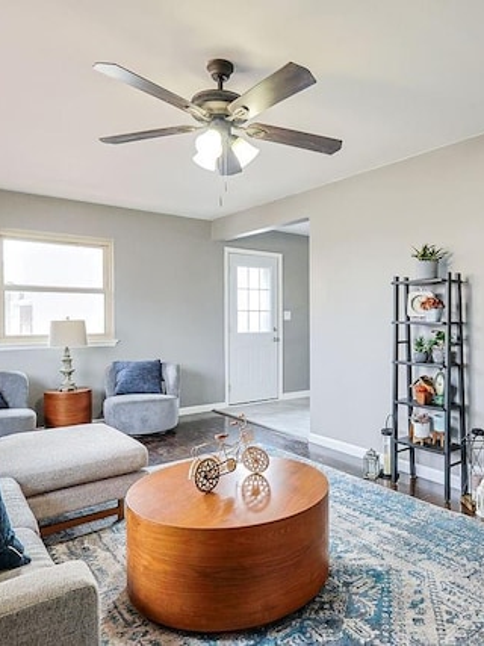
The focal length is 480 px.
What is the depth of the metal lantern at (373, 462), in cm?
364.8
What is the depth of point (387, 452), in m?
3.682
